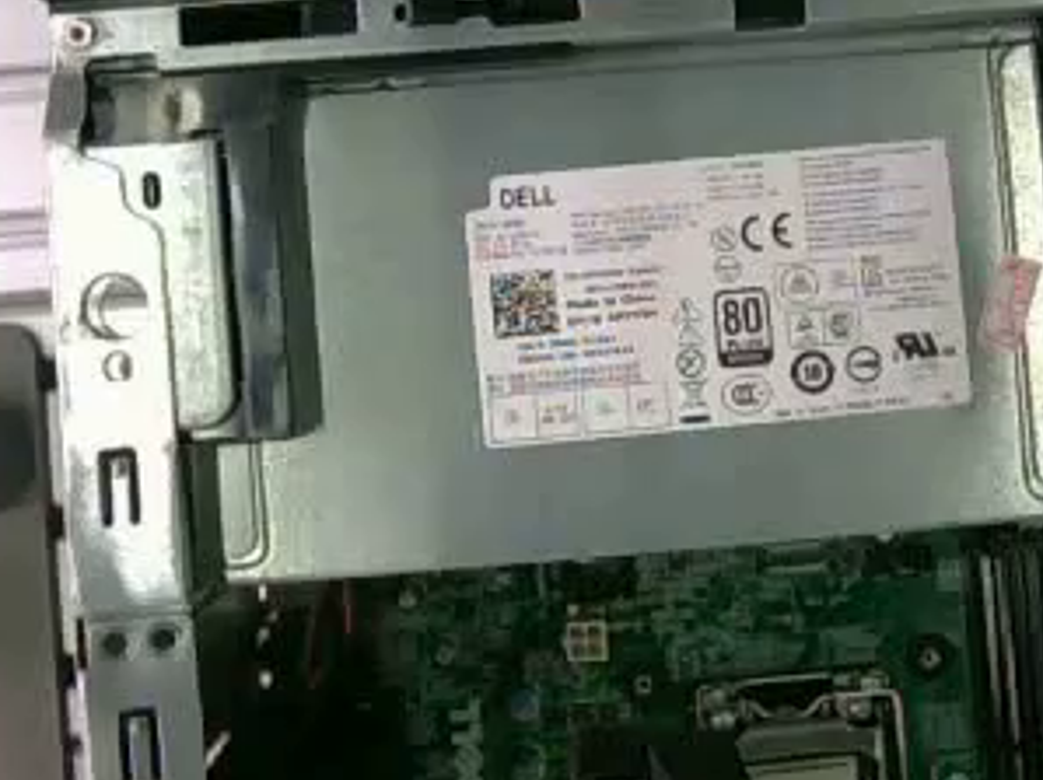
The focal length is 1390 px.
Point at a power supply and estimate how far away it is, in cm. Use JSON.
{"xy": [638, 309], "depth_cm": 22.0}
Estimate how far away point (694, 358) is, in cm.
22.0
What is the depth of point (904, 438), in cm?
22.0
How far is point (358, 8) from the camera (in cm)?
21.1
